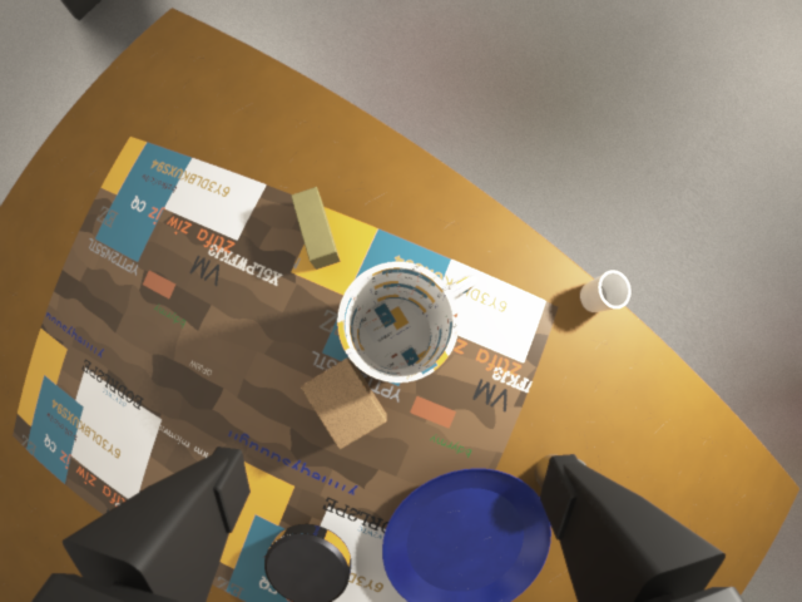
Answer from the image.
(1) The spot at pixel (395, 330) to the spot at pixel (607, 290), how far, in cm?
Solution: 23.4 cm
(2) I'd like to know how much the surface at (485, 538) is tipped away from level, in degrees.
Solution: 0°
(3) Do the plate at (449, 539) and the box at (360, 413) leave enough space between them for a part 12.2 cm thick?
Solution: No
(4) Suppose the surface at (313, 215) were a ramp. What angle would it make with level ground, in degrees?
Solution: 0°
